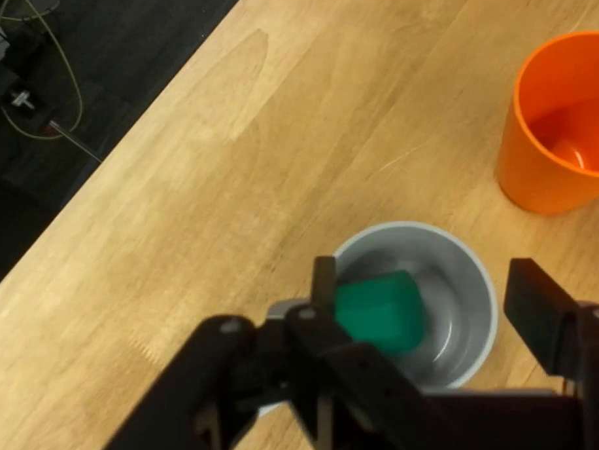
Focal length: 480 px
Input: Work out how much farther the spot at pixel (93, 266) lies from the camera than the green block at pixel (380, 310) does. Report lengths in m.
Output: 0.085 metres
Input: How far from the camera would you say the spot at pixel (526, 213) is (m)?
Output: 0.287 metres
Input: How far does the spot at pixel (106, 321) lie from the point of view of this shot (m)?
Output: 0.310 metres
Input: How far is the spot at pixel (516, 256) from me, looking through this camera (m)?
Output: 0.280 metres
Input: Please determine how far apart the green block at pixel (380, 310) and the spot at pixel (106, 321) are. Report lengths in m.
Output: 0.177 metres
